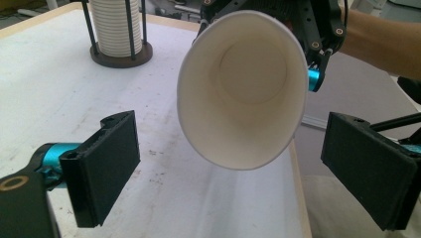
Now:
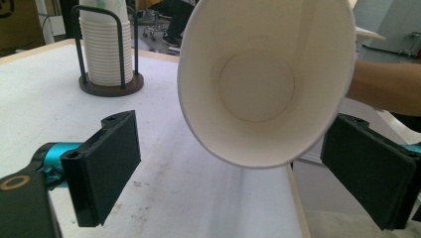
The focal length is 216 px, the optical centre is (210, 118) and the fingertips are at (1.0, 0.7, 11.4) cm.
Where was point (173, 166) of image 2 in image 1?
[183, 136]
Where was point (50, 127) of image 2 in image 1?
[70, 99]
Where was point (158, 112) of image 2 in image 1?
[168, 84]
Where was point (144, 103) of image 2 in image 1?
[154, 74]
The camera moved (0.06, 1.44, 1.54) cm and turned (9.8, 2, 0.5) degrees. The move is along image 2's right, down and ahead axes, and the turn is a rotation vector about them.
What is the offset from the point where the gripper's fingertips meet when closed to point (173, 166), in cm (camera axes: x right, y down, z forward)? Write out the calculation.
Same point in image 1: (183, 136)
Lens distortion: small
Corrected for the turn = (183, 136) rotated by (-9.8, -2, -0.5) degrees = (175, 175)
Shift in y = 175 - 166 = 9 px, too small to triangulate
Estimated depth ~ 24.6 cm
Right of the camera = (x - centre x) * depth / focal length = (173 - 210) * 24.6 / 216 = -4.2 cm
Down from the camera = (y - centre y) * depth / focal length = (166 - 118) * 24.6 / 216 = 5.5 cm
From the fingertips = (right, down, depth) - fingertips = (-4.2, 5.5, 24.6) - (1.0, 0.7, 11.4) = (-5.2, 4.8, 13.2) cm
If I closed now, would that point be between the fingertips? no
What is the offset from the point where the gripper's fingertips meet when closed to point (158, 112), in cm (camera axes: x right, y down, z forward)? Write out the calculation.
Same point in image 1: (168, 84)
Lens distortion: small, but the shift is too small to rely on once the turn is undone
Estimated depth ~ 33.7 cm
Right of the camera = (x - centre x) * depth / focal length = (158 - 210) * 33.7 / 216 = -8.1 cm
Down from the camera = (y - centre y) * depth / focal length = (112 - 118) * 33.7 / 216 = -0.9 cm
From the fingertips = (right, down, depth) - fingertips = (-8.1, -0.9, 33.7) - (1.0, 0.7, 11.4) = (-9.1, -1.6, 22.3) cm
If I closed now, would that point be between the fingertips? no
